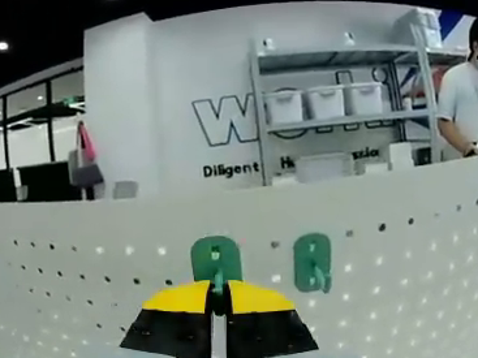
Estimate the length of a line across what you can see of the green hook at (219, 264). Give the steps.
True size ≈ 2.4 cm
Edge pixels: (193, 267), (240, 263)
Size in the image = √((240 - 193)² + (267 - 263)²) = 47 px
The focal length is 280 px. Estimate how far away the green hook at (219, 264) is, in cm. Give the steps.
Distance from the camera = focal length × true size / size in the image = 280 × 2.4 / 47 = 14.3 cm
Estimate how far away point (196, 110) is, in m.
2.626
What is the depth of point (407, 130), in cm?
230.6
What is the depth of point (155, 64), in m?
2.634
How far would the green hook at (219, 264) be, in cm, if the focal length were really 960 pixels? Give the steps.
Distance from the camera = focal length × true size / size in the image = 960 × 2.4 / 47 = 49.0 cm
